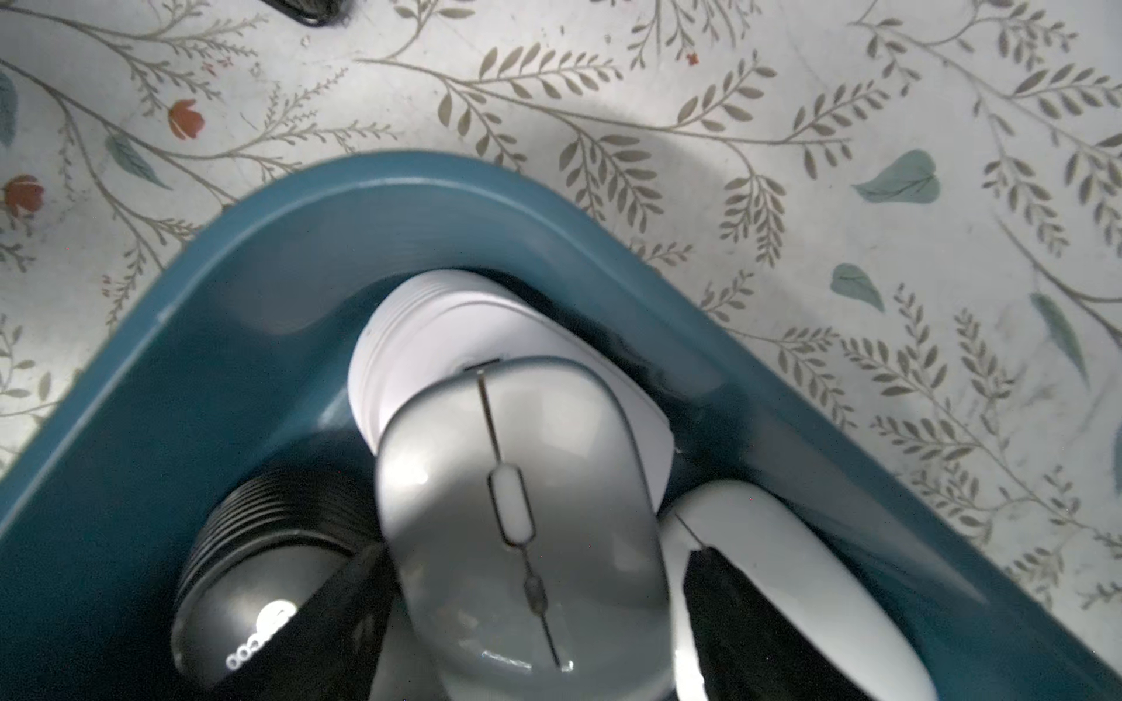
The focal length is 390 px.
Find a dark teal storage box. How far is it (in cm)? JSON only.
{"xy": [216, 381], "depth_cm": 8.0}
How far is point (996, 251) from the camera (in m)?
0.143
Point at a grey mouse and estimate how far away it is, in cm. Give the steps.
Location: (520, 527)
Endpoints: (395, 562), (655, 518)
Apparent size = √((655 - 395)² + (562 - 518)²) = 264 px
Actual size ≈ 6.0 cm
Distance from the camera = focal length · actual size / apparent size = 390 · 6.0 / 264 = 8.9 cm
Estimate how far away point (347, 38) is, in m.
0.127
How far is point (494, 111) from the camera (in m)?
0.131
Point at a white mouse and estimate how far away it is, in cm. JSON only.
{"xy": [738, 519], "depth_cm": 11.9}
